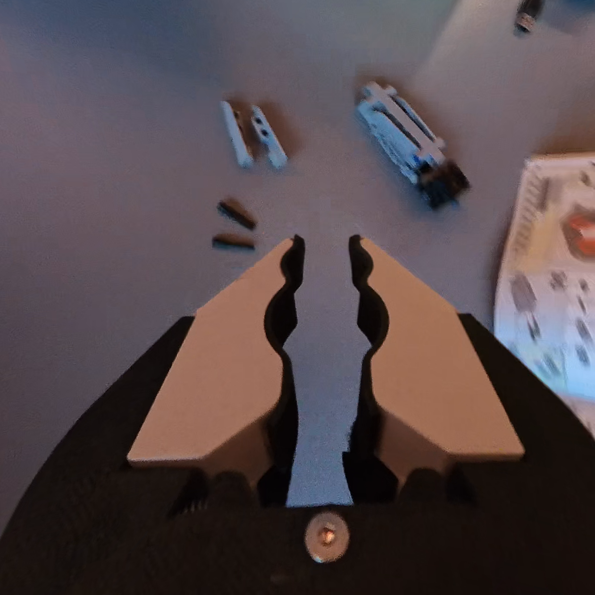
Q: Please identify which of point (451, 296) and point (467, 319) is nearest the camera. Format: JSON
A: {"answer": "point (467, 319)"}
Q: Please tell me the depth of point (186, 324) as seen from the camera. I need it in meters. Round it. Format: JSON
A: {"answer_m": 0.10}
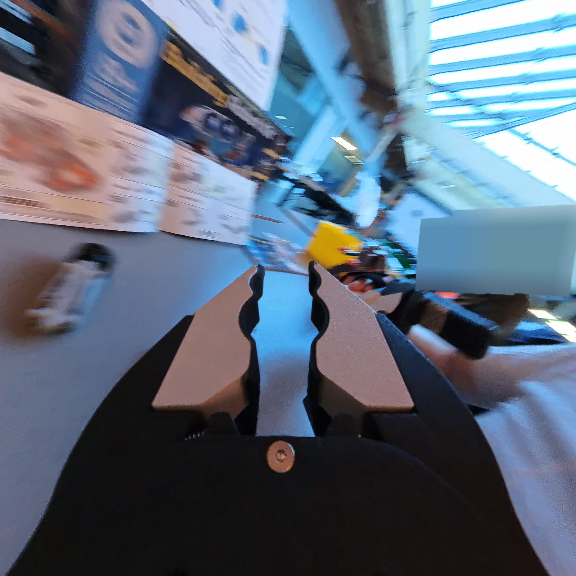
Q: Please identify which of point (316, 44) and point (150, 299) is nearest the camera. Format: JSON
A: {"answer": "point (150, 299)"}
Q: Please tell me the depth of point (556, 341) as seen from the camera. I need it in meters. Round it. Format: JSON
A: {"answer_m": 0.99}
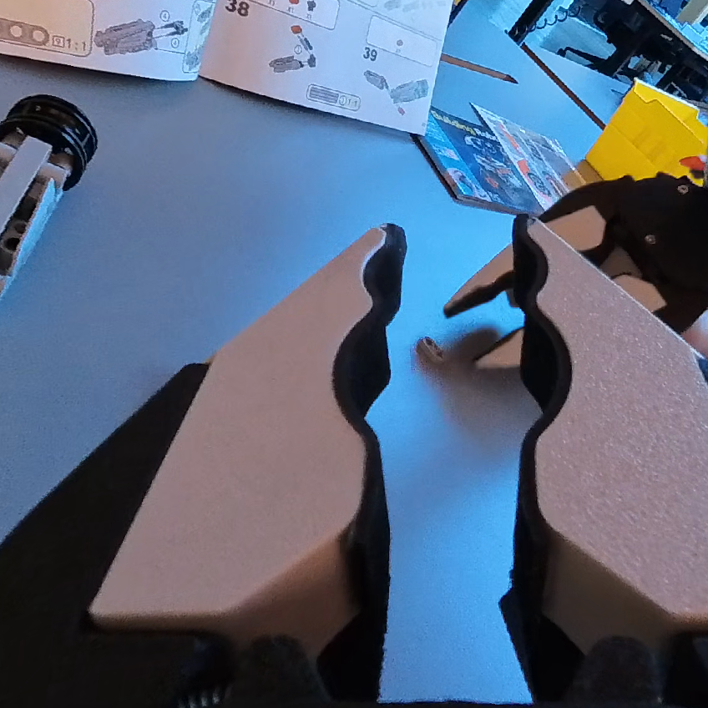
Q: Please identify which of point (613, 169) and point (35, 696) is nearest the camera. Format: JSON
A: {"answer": "point (35, 696)"}
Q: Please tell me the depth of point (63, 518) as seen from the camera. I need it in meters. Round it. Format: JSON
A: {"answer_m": 0.08}
